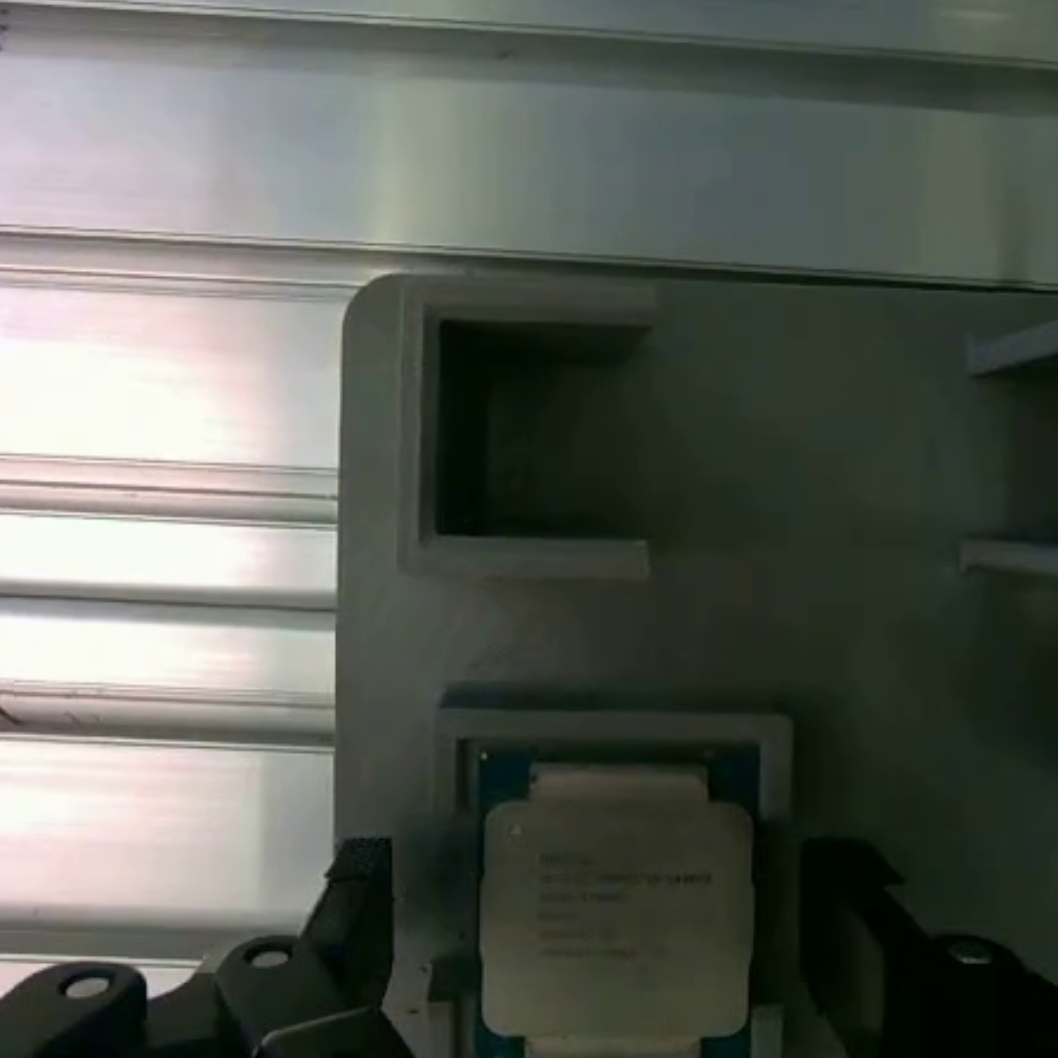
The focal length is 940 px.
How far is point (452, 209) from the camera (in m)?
0.16
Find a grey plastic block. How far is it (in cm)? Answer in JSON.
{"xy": [853, 445], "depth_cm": 15.9}
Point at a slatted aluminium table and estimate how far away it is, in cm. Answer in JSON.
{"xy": [69, 374], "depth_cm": 16.3}
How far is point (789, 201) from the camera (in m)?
0.16
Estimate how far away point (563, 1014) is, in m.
0.15
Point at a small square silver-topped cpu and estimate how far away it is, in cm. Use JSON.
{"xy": [617, 893], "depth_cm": 14.6}
